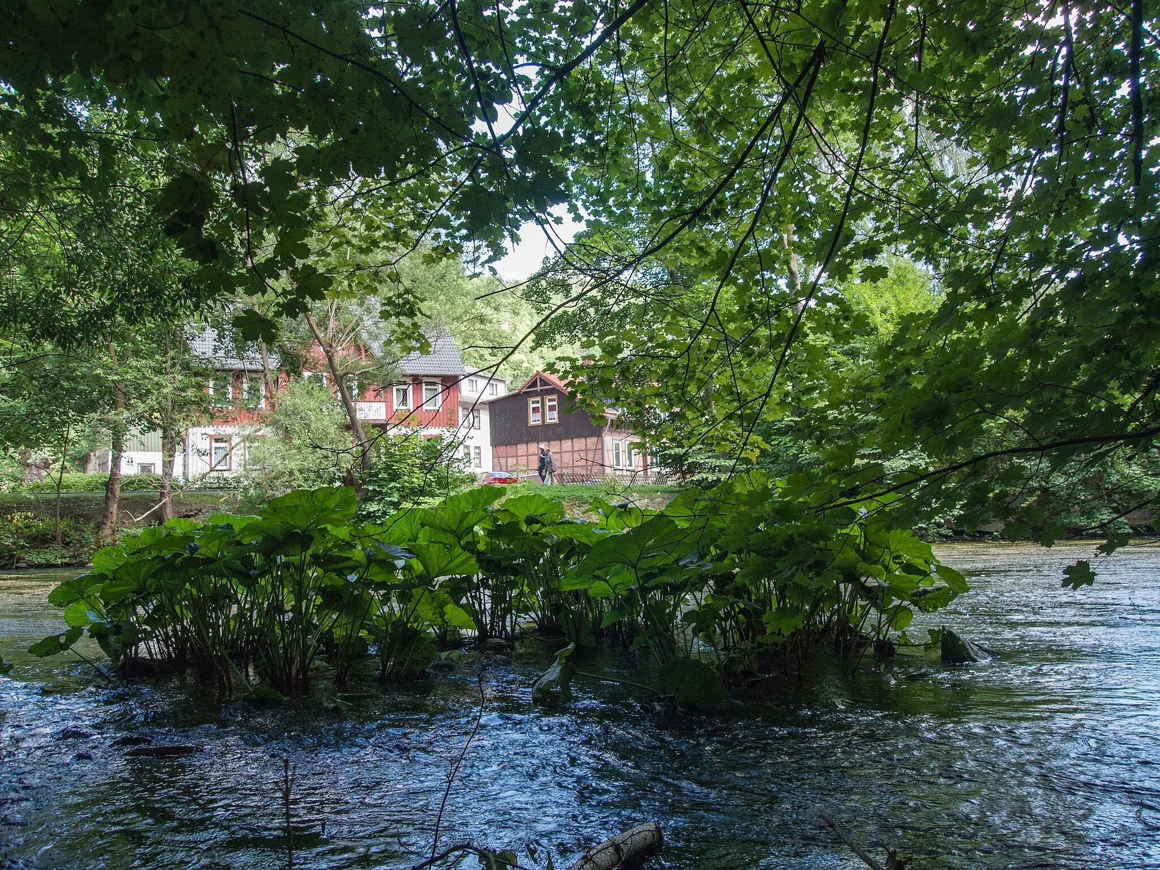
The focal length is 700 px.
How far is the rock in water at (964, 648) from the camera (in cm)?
418.8
